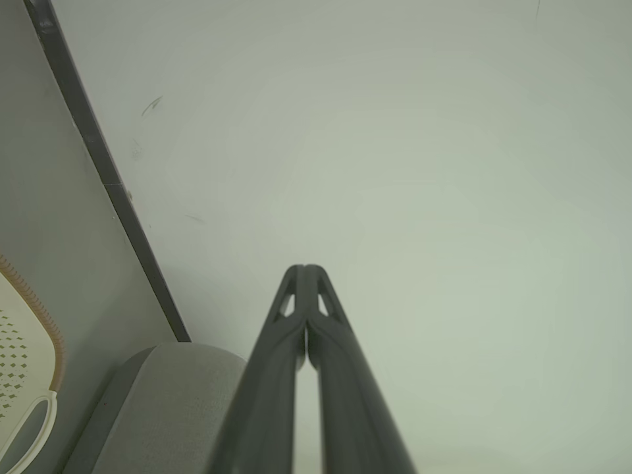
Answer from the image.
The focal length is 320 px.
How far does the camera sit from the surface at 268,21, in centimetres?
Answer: 60.4 centimetres
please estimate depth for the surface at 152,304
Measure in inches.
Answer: 35.7 inches
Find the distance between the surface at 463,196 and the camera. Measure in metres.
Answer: 0.769 metres
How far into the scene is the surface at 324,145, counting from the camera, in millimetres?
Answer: 715 millimetres
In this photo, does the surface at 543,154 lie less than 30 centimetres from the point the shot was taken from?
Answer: no
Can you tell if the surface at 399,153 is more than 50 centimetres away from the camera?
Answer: yes
